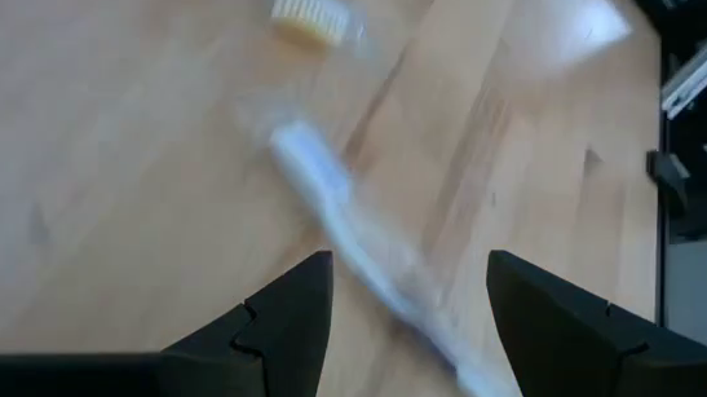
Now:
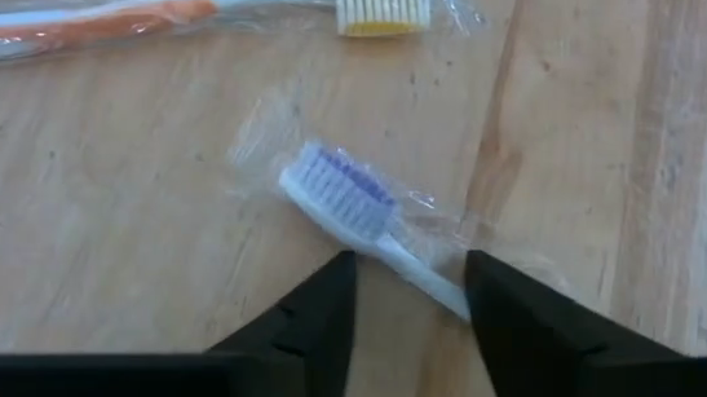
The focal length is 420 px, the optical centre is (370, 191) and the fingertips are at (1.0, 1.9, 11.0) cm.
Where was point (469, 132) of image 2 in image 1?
[343, 130]
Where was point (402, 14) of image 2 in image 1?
[324, 26]
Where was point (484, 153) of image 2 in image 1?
[349, 148]
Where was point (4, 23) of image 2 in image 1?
out of view
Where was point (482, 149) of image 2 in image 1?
[349, 146]
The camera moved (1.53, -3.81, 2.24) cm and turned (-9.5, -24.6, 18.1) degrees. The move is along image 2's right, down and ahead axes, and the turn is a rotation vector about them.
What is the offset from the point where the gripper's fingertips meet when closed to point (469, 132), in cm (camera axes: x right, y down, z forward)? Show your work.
Match in image 1: (343, 130)
Lens distortion: small
With the camera's turn undone = (343, 130) rotated by (9.5, 24.6, -18.1) degrees = (498, 33)
Disparity in y = 33 - 132 = -99 px
Pixels from centre = 33 - 191 = -158 px
Depth = (focal length * move down - pixels from centre * move ahead) / disparity = (420 * (-3.81) - (-158) * 2.24) / (-99) = (-1600.2 - (-353.92)) / (-99) = -1246.28 / (-99) = 12.6 cm
Right of the camera = (x - centre x) * depth / focal length = (469 - 370) * 12.6 / 420 = 3.0 cm
Down from the camera = (y - centre y) * depth / focal length = (132 - 191) * 12.6 / 420 = -1.8 cm
Offset = (right, down, depth) - fingertips = (3.0, -1.8, 12.6) - (1.0, 1.9, 11.0) = (2.0, -3.7, 1.6) cm
Would closing now pinch that exact spot? no
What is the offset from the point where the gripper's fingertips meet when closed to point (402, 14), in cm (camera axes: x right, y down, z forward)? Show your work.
Match in image 1: (324, 26)
Lens distortion: small
With the camera's turn undone = (324, 26) rotated by (9.5, 24.6, -18.1) degrees = (442, -69)
Disparity in y = -69 - 14 = -83 px
Pixels from centre = -69 - 191 = -260 px
Depth = (focal length * move down - pixels from centre * move ahead) / disparity = (420 * (-3.81) - (-260) * 2.24) / (-83) = (-1600.2 - (-582.4)) / (-83) = -1017.8 / (-83) = 12.3 cm
Right of the camera = (x - centre x) * depth / focal length = (402 - 370) * 12.3 / 420 = 0.9 cm
Down from the camera = (y - centre y) * depth / focal length = (14 - 191) * 12.3 / 420 = -5.2 cm
Offset = (right, down, depth) - fingertips = (0.9, -5.2, 12.3) - (1.0, 1.9, 11.0) = (-0.1, -7.1, 1.3) cm
Would closing now pinch that exact spot? no
